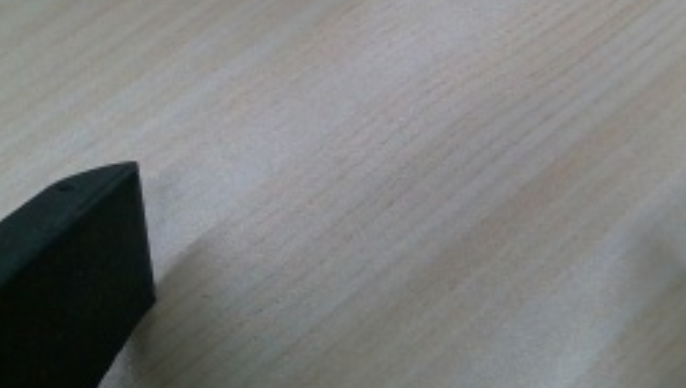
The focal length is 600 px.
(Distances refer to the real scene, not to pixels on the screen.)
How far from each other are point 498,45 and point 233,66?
0.084 m

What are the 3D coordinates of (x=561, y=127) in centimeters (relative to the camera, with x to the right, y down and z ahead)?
(6.4, -2.0, 16.9)

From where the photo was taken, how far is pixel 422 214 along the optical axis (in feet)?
0.533

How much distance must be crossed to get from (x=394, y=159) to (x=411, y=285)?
0.037m

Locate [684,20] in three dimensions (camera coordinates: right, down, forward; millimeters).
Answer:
(110, -56, 181)

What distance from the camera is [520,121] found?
0.171m

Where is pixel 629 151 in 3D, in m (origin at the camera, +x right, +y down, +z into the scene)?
(0.082, -0.012, 0.165)

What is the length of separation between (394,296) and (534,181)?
51 millimetres

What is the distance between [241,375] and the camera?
0.150 m

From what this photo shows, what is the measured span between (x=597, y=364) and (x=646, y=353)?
1.3cm

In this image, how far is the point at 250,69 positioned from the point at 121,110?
0.041m

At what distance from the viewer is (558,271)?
154 millimetres

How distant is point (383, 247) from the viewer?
15.9cm

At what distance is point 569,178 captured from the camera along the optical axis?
0.541ft

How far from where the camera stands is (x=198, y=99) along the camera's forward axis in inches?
7.17

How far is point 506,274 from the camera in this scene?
6.10 inches

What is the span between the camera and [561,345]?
0.147 meters

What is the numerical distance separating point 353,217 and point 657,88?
0.099m
